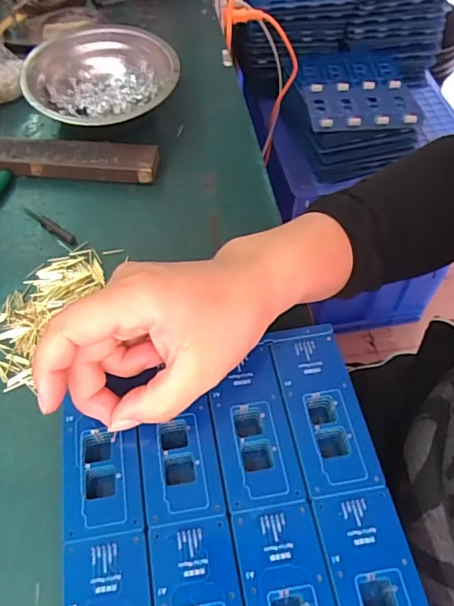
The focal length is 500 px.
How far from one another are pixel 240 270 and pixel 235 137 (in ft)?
0.686

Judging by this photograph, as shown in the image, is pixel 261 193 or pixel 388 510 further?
pixel 261 193

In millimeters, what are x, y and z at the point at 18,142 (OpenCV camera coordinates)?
(-169, -130, 398)

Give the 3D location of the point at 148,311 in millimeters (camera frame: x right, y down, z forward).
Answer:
(-36, 4, 225)

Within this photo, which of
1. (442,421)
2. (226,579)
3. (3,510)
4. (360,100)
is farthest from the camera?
(360,100)

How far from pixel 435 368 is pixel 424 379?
0.013m

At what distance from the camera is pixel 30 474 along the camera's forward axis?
27.2 centimetres

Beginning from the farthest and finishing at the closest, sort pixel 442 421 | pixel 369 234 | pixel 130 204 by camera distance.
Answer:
1. pixel 130 204
2. pixel 442 421
3. pixel 369 234

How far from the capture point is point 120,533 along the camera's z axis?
0.787ft

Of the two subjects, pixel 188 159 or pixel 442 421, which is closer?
pixel 442 421

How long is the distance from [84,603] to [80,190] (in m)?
0.288

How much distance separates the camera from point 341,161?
0.810 m

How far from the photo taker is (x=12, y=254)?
0.357 metres

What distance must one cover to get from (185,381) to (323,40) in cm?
85.5

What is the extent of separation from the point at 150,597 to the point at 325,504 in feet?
0.302

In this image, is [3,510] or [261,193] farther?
[261,193]

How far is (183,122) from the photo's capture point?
17.29 inches

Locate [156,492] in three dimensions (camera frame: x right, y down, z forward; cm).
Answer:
(-3.6, 9.5, 25.2)

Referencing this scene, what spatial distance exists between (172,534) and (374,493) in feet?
0.331

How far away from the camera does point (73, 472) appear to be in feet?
0.840

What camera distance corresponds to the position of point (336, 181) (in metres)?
0.838

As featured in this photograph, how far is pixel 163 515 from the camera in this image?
24.5cm

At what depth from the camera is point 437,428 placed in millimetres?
343
